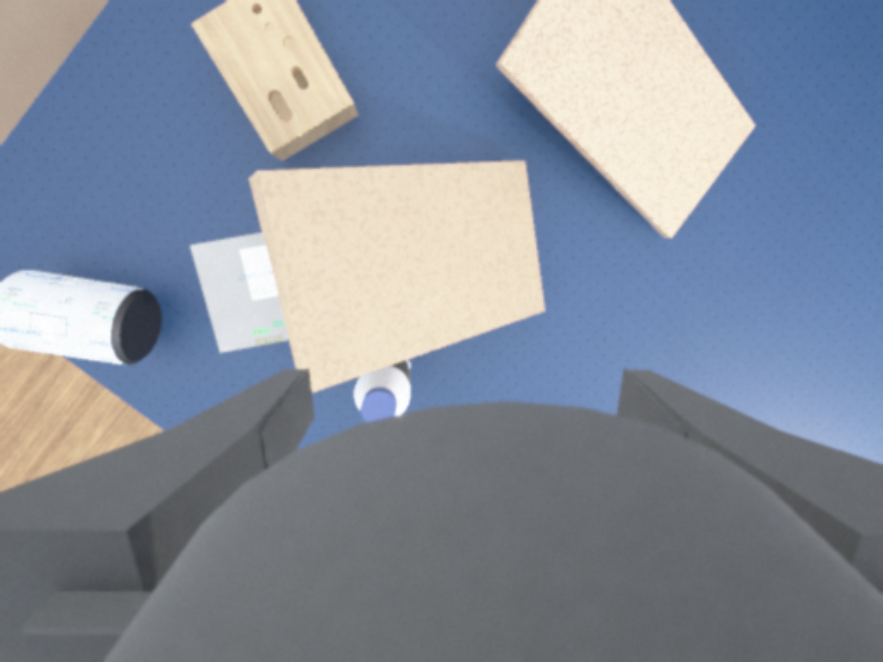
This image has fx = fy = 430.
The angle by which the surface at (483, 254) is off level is 34 deg.
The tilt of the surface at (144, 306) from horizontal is 90 deg.
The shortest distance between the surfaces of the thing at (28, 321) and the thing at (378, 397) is 0.21 metres.
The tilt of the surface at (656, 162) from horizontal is 17 deg.
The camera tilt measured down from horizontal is 79 deg.
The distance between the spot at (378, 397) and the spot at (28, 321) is 0.31 metres.
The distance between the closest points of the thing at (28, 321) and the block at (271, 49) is 0.18 metres.
